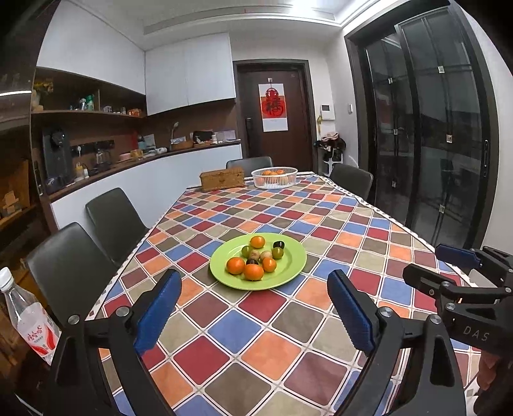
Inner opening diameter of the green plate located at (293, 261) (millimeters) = 195 millimeters
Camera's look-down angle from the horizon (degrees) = 21 deg
